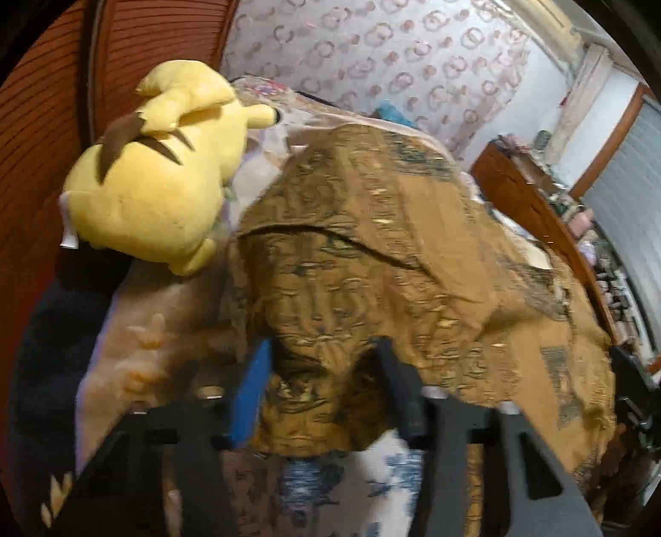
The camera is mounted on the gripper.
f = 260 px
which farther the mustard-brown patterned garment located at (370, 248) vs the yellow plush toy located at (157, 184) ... the yellow plush toy
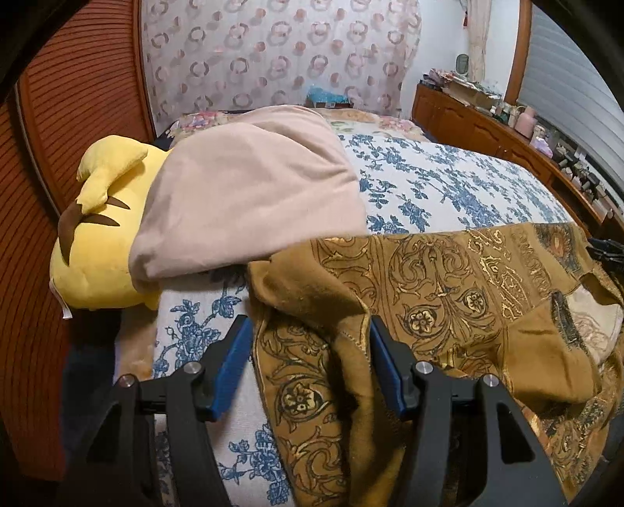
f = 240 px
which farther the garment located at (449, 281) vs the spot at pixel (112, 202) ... the spot at pixel (112, 202)
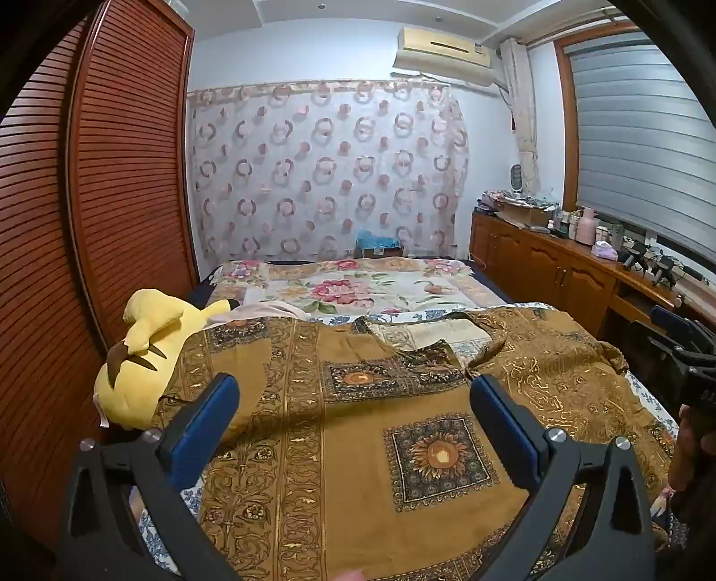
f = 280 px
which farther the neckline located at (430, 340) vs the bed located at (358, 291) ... the bed
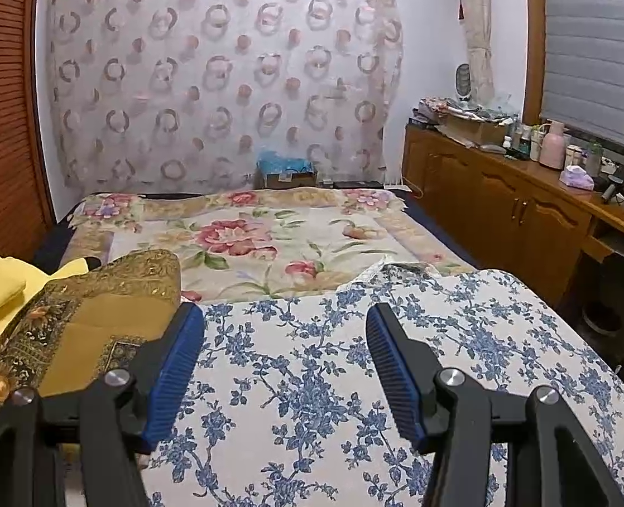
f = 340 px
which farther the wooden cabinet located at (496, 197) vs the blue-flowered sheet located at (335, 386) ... the wooden cabinet
